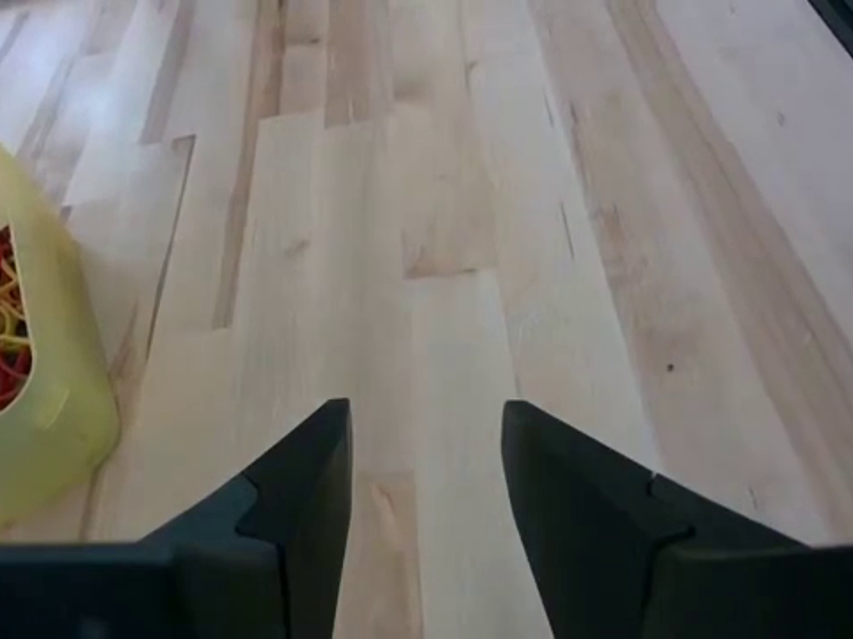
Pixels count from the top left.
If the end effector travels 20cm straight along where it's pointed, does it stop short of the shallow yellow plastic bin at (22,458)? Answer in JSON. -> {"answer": false}
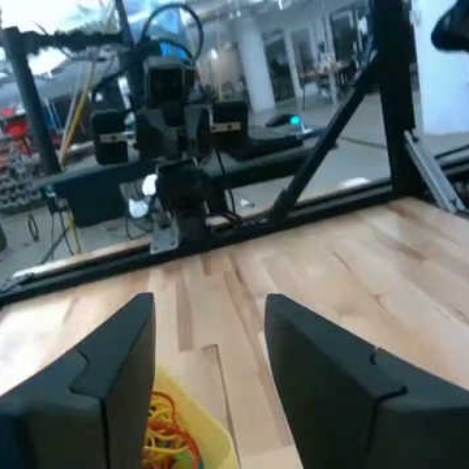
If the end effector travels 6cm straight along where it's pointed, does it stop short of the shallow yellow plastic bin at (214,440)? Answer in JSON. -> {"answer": true}
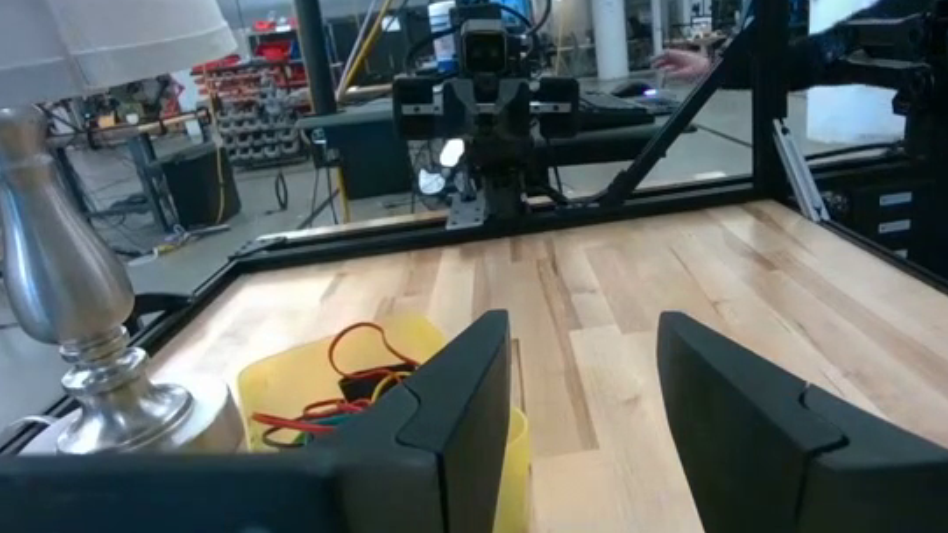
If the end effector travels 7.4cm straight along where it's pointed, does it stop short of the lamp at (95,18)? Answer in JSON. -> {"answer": true}
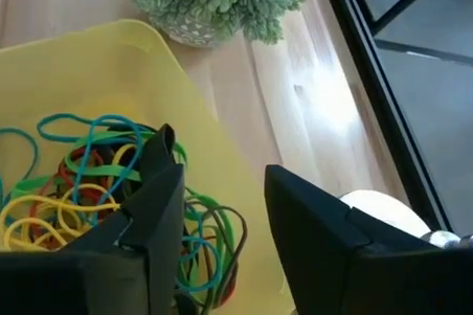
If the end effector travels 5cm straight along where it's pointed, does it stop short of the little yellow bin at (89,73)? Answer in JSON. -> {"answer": true}
